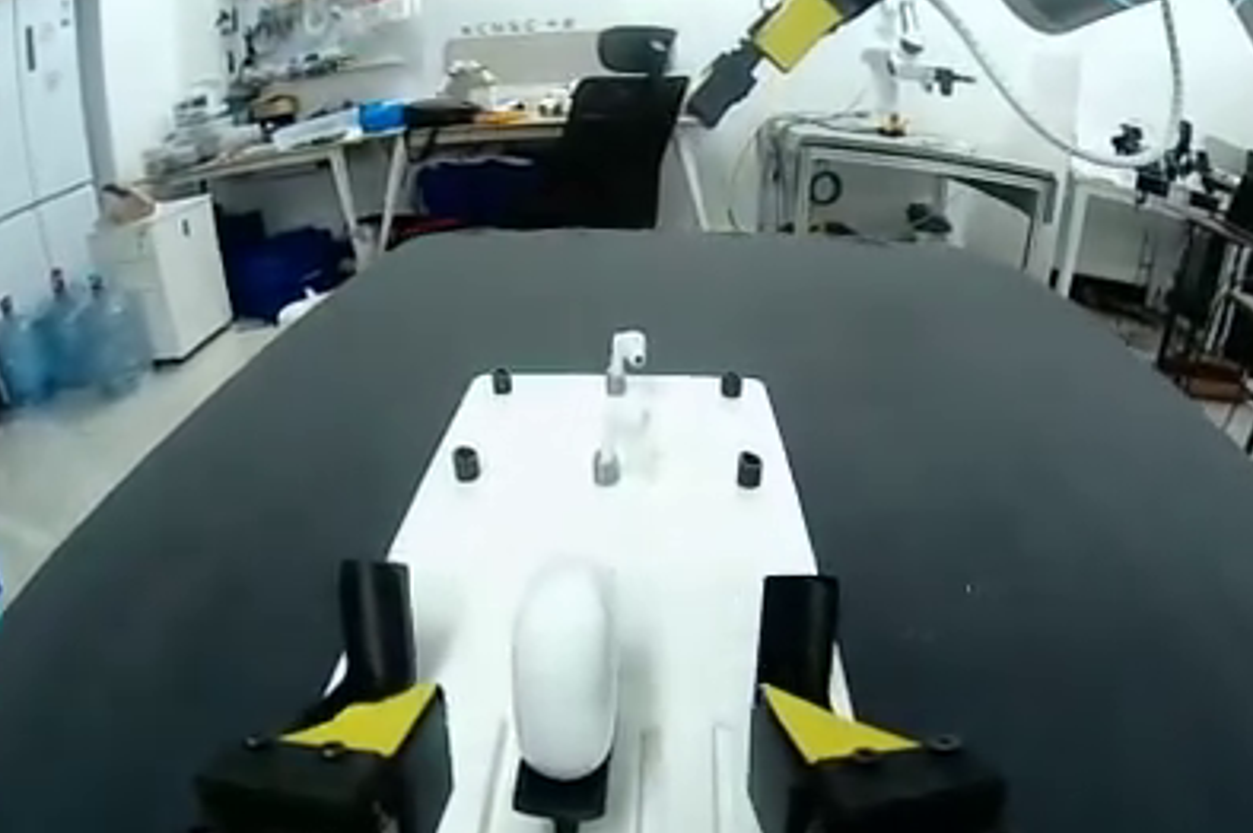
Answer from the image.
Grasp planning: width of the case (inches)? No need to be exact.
1 in
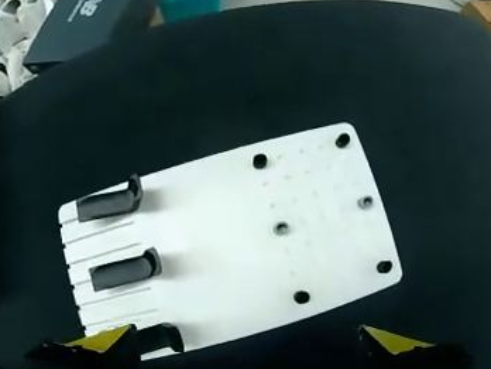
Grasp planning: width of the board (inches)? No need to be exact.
6 in
